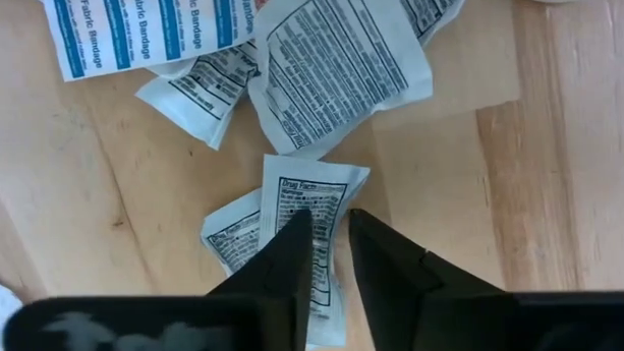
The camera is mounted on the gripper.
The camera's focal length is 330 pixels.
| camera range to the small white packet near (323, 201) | 10.4 cm |
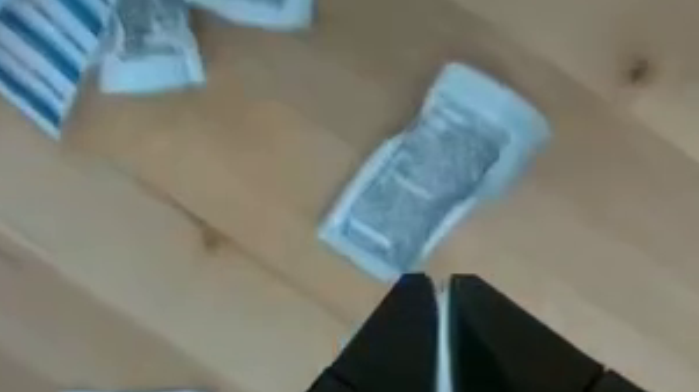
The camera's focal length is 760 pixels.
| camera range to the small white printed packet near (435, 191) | 18.3 cm |
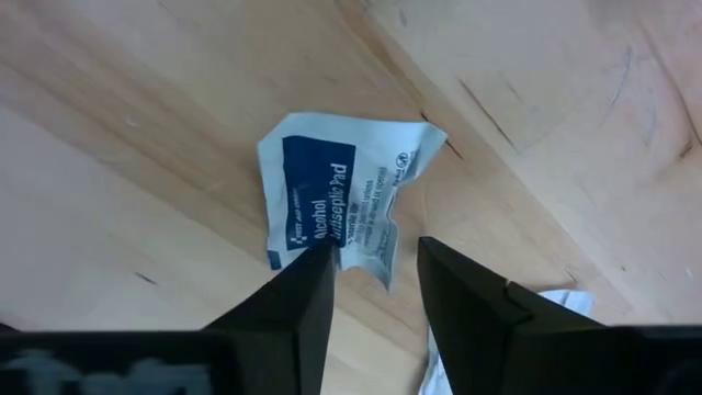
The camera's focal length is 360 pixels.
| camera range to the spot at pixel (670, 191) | 10.6 cm |
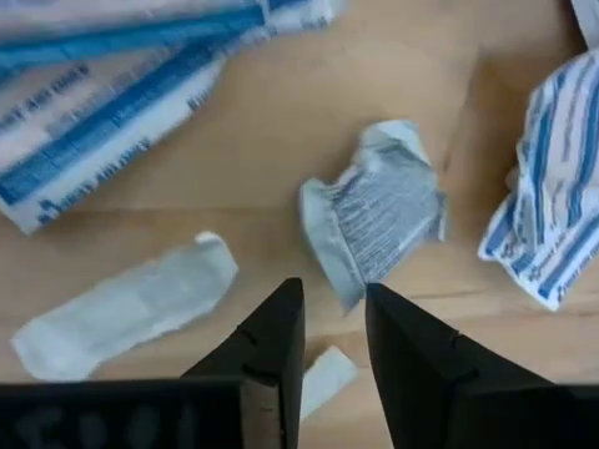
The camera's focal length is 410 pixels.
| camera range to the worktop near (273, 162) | 10.1 cm |
